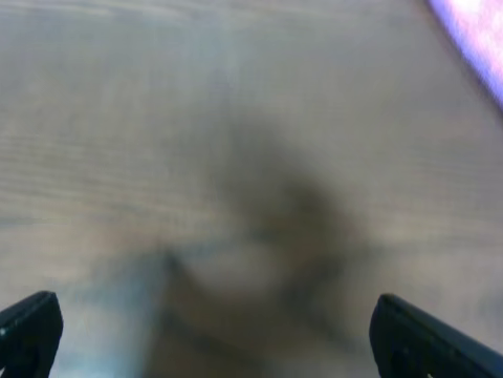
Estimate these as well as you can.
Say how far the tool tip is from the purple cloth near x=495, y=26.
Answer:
0.304 meters
